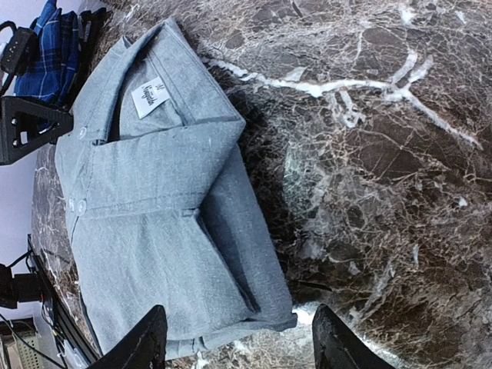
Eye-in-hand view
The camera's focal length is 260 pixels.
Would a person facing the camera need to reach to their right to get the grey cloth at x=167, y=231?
yes
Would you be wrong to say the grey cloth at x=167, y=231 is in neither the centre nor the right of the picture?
no
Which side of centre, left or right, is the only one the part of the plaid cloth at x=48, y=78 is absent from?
right
